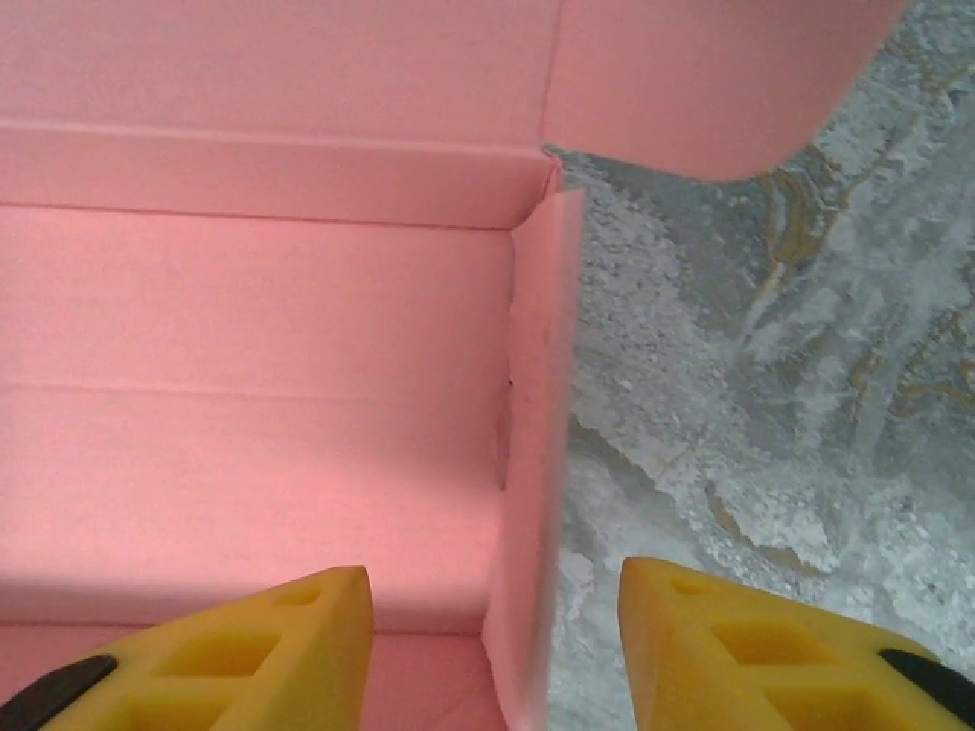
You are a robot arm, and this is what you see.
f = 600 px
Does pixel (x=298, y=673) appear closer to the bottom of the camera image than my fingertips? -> yes
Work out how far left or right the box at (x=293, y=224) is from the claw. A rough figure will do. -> left by 5 centimeters
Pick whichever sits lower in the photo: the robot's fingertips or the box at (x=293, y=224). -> the robot's fingertips
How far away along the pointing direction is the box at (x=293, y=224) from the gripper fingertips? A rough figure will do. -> 7 centimeters
